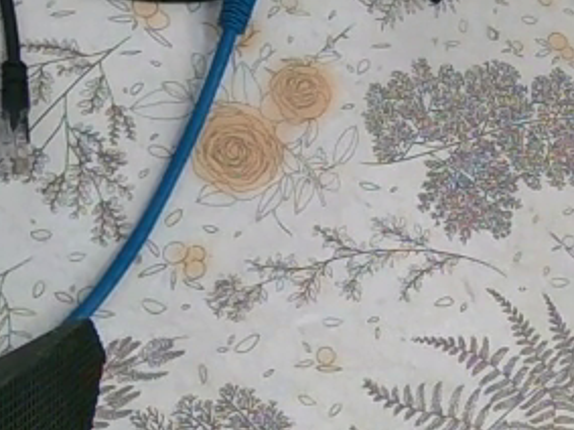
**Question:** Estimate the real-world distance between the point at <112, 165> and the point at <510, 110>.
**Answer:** The distance is about 186 mm.

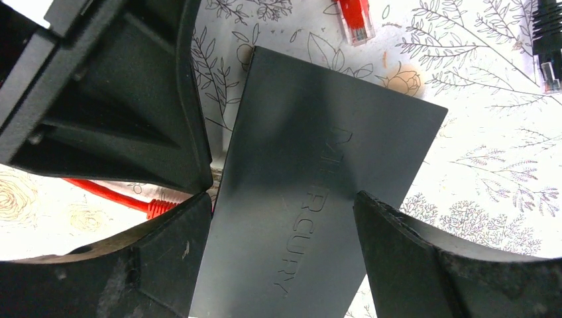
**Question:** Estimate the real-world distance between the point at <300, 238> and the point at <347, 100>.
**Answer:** The distance is about 78 mm.

